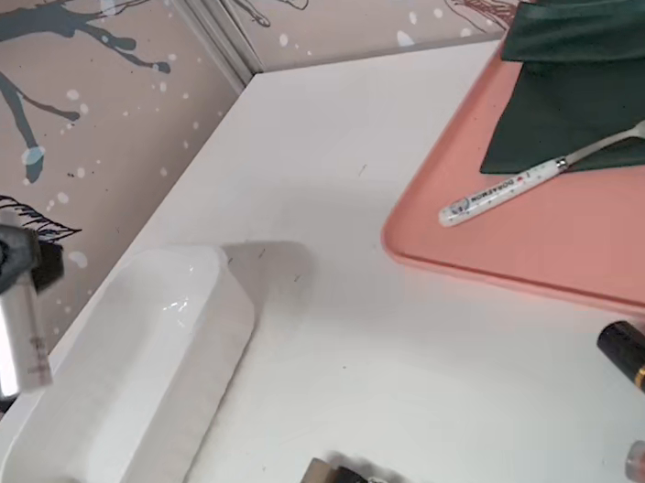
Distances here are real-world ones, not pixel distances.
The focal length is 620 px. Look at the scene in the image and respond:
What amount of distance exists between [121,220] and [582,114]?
0.560 metres

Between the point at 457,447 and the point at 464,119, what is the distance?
271 millimetres

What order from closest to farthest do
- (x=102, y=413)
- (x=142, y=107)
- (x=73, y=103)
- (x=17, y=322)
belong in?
(x=17, y=322) < (x=102, y=413) < (x=73, y=103) < (x=142, y=107)

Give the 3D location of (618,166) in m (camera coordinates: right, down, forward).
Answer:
(0.182, -0.042, 0.431)

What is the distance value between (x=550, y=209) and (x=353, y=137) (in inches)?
9.21

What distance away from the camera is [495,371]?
383mm

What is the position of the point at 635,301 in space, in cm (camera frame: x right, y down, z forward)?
(16.6, 3.3, 36.6)

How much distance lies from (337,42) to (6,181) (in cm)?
43.0

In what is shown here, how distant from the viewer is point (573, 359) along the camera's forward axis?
0.365 metres

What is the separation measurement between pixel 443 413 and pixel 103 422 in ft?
1.047

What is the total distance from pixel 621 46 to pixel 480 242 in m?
0.166

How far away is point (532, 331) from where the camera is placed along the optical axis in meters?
0.389

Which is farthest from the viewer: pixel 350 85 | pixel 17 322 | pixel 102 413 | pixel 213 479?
pixel 350 85

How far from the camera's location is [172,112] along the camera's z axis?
2.765 ft

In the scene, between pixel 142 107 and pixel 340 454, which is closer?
pixel 340 454

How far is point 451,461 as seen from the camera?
360 mm

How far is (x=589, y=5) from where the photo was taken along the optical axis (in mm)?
506

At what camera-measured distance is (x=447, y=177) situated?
509 millimetres

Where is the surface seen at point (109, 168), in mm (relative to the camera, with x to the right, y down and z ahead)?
(-282, -88, 783)

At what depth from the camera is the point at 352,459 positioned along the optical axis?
39.0 centimetres

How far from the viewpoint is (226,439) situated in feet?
1.487

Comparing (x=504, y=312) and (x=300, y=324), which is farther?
(x=300, y=324)

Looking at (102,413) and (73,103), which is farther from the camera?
(73,103)
